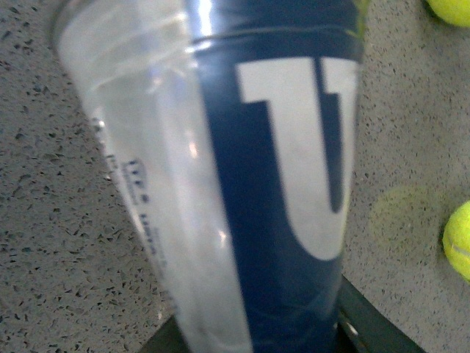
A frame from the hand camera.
1. Is moving left what the can @ x=219, y=102 must do to come in line with the stationary gripper? Answer yes or no.
No
2. From the camera's view, is my hand to the left of the ball @ x=456, y=239? Answer yes or no.
Yes
3. hey, quick one: if someone slid the ball @ x=456, y=239 over to the can @ x=219, y=102, would it be getting closer to the camera or farther from it?
Closer
4. Which way does the can @ x=219, y=102 have to go in the picture to reach the ball @ x=456, y=239? Up or down?
Down
